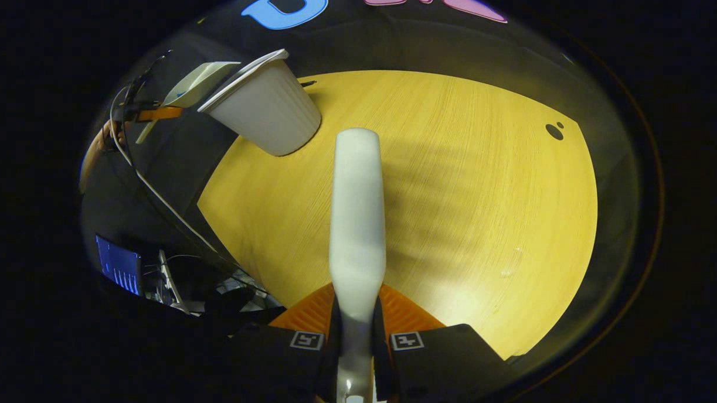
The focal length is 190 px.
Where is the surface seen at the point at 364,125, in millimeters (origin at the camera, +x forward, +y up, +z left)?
(355, 176, -14)

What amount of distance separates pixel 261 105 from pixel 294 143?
0.129 meters

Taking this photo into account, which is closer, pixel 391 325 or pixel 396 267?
pixel 391 325

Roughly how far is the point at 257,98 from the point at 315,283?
37.1 centimetres

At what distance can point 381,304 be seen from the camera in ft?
0.336

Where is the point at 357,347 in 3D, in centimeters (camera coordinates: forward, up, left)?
(8.5, -10.7, 0.0)

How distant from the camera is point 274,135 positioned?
33.1 cm

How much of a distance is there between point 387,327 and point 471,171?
0.276 m

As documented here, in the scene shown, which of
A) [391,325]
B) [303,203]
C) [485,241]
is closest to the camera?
[391,325]

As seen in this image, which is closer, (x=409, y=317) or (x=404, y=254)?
(x=409, y=317)

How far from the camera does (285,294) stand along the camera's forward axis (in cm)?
29.1

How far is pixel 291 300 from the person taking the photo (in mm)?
283

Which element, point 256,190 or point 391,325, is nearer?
point 391,325

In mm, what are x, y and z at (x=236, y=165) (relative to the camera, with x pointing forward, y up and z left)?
(474, 127, 370)

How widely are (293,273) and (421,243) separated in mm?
226

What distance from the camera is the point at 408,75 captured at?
380mm

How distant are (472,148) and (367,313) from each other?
315 millimetres

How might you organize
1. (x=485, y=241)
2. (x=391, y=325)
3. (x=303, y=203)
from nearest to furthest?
1. (x=391, y=325)
2. (x=485, y=241)
3. (x=303, y=203)

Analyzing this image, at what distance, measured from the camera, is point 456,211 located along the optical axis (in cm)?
24.6

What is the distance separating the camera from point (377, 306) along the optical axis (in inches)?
3.95

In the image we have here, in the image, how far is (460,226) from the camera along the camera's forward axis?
0.237 m

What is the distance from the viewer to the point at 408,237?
0.844ft

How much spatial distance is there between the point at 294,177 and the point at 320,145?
94 millimetres
